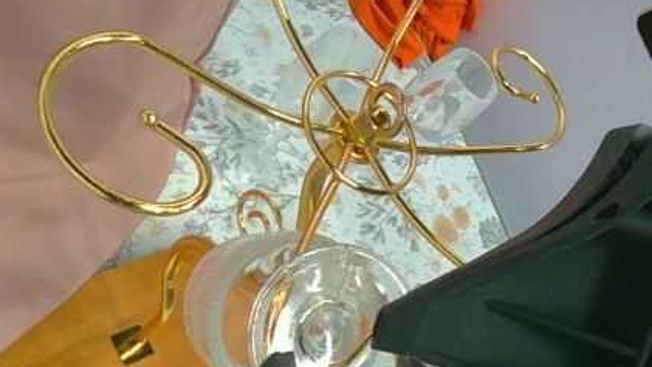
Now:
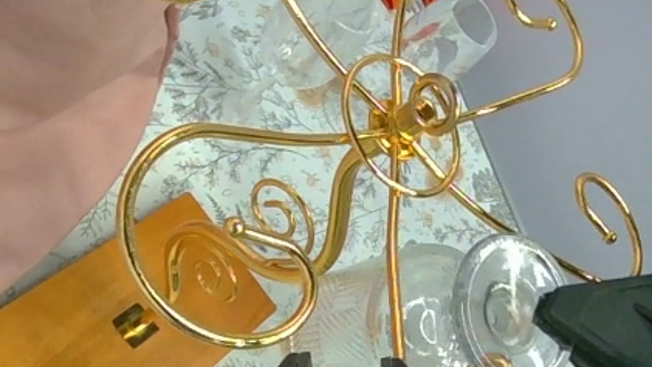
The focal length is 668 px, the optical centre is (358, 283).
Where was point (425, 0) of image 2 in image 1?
[432, 59]
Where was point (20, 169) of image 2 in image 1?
[54, 210]
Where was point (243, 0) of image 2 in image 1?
[262, 60]
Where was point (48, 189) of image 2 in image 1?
[79, 229]
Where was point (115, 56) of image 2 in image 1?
[144, 108]
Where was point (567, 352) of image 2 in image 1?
moved
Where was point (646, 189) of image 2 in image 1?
hidden
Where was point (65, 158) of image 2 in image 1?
[95, 201]
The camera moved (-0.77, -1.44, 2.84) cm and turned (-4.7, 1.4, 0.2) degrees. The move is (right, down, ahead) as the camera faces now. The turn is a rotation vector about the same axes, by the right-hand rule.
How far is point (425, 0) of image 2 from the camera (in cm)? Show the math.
Same point in image 1: (432, 59)
Lens distortion: small
Corrected for the turn = (432, 59) rotated by (4.7, -1.4, -0.2) degrees = (417, -3)
Shift in x = 417 - 425 = -8 px, too small to triangulate
Depth by eye ≈ 86.0 cm
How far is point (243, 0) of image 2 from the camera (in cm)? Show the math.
Same point in image 1: (262, 60)
Lens distortion: small
Corrected for the turn = (262, 60) rotated by (4.7, -1.4, -0.2) degrees = (241, -3)
Shift in y = -3 - 0 = -3 px, too small to triangulate
Depth by eye ≈ 65.5 cm
